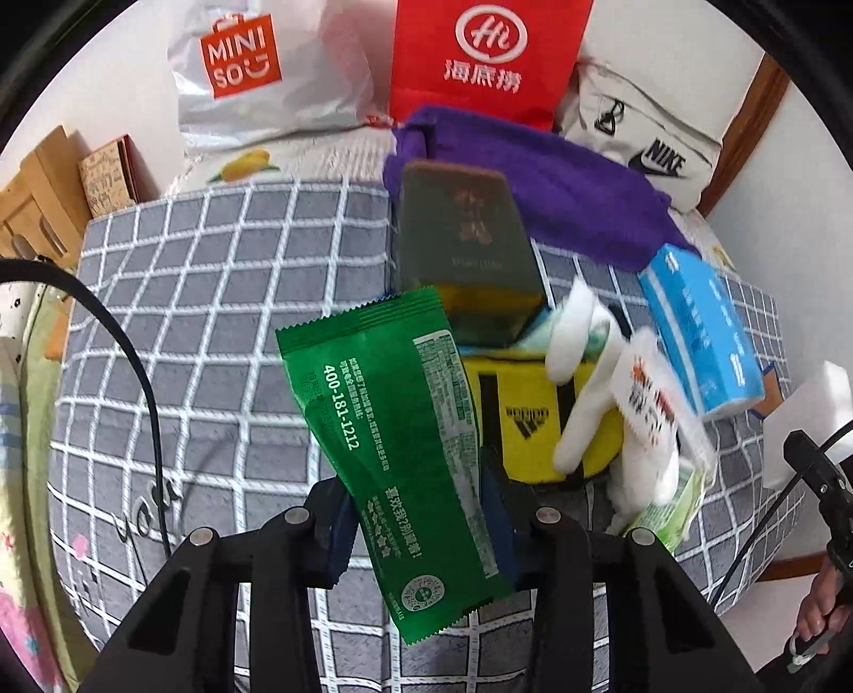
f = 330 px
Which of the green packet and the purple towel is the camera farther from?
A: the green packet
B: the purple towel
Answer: B
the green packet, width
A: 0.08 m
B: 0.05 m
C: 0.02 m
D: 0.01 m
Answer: B
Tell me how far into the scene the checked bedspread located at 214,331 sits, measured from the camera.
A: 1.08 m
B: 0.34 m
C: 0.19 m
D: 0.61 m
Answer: C
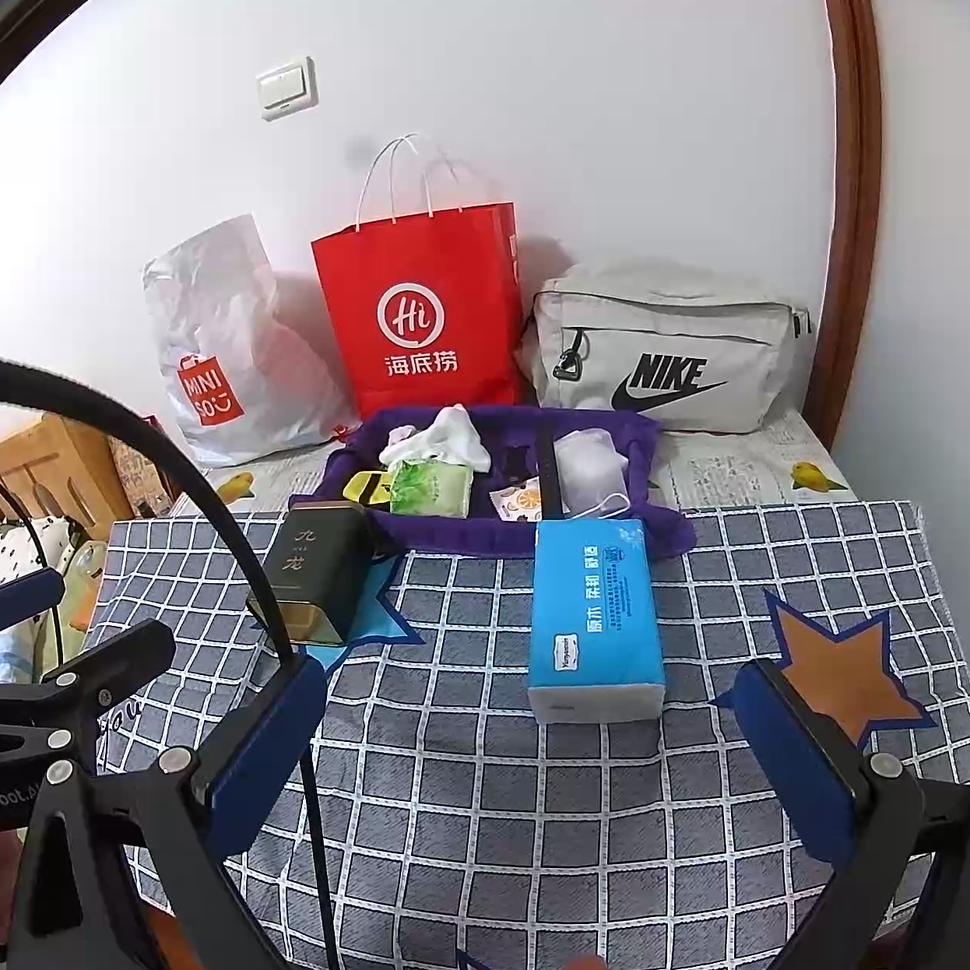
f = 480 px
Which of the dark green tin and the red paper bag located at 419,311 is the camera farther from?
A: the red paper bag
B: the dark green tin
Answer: A
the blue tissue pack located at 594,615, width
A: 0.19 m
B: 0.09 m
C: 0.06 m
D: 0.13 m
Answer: B
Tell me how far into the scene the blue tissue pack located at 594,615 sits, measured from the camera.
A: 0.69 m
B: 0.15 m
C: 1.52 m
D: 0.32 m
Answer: D
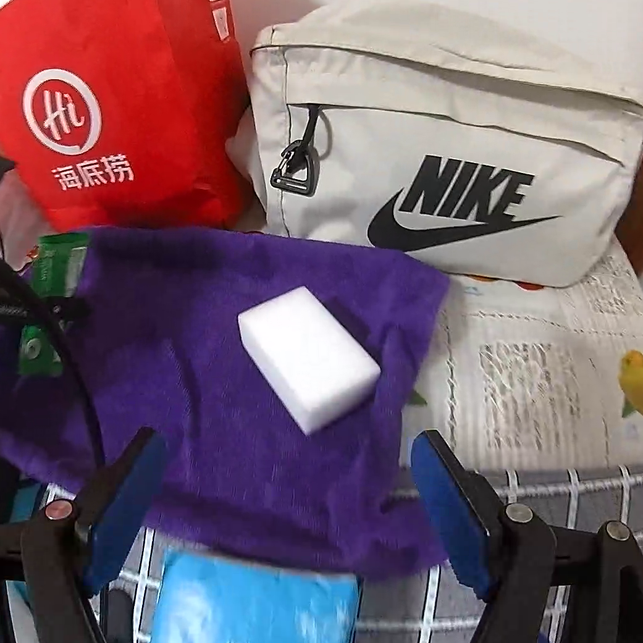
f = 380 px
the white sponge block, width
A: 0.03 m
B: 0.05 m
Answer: B
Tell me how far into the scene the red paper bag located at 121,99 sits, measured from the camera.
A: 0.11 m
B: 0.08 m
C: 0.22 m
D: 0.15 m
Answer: C
